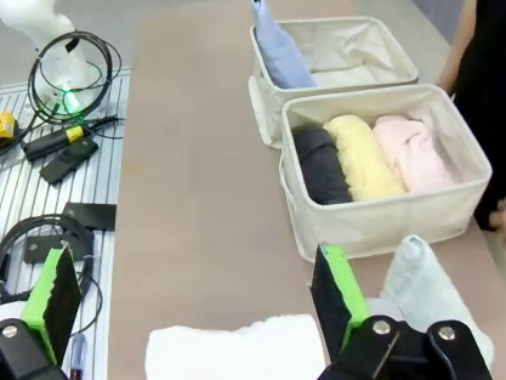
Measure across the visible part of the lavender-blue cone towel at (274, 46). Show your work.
Physical span ≈ 6.4 cm
Opposite edges: (261, 54), (291, 37)
Apparent span = √((291 − 261)² + (54 − 37)²) = 34 px
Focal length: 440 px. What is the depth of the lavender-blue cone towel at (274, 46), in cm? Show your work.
Distance = focal length × physical span / apparent span = 440 × 6.4 / 34 = 82.8 cm
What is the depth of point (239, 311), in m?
0.580
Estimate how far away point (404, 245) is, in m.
0.410
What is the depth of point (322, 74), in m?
0.916
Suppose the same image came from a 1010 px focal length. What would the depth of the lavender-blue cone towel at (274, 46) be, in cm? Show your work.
Distance = focal length × physical span / apparent span = 1010 × 6.4 / 34 = 190.1 cm
